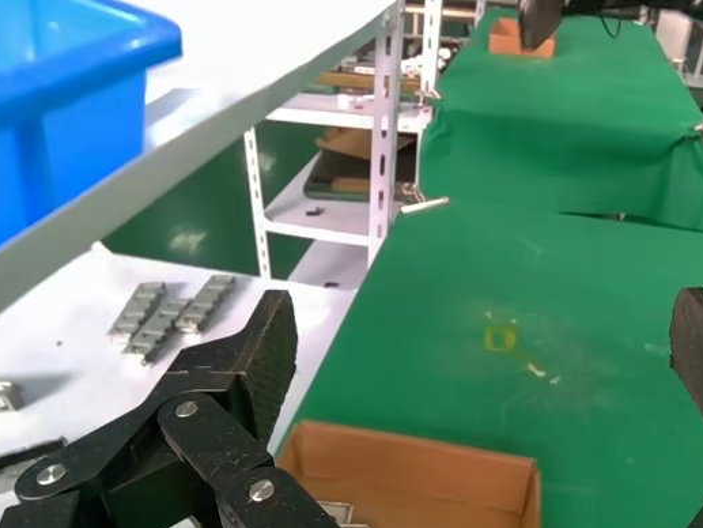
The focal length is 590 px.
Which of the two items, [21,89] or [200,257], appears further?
[200,257]

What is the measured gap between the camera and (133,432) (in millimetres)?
110

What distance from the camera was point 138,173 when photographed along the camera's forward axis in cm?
28.6

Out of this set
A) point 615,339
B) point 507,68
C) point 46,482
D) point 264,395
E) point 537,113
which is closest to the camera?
point 46,482

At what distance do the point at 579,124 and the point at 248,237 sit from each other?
1409 mm

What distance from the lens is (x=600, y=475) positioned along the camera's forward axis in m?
0.450

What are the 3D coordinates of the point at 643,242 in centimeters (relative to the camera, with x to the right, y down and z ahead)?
(39.0, -2.8, 74.3)

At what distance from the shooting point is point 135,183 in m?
0.287

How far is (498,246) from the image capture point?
739 millimetres

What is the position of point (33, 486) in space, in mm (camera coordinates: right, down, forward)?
(-49, 34, 99)

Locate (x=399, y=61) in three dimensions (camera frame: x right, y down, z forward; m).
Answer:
(0.055, -0.228, 0.669)

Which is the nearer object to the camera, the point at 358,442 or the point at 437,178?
the point at 358,442

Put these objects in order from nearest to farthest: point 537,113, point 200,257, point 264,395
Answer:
point 264,395, point 537,113, point 200,257

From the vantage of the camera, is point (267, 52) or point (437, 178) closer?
point (267, 52)

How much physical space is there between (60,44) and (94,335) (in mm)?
578

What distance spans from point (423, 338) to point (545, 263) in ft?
0.697

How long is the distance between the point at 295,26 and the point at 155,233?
193.8 cm

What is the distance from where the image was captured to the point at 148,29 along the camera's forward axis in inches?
10.26

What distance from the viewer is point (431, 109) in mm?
1359

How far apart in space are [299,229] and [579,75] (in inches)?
33.79

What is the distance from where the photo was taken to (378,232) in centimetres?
79.8

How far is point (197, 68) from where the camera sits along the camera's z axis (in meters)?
0.403

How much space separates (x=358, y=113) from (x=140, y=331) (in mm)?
881
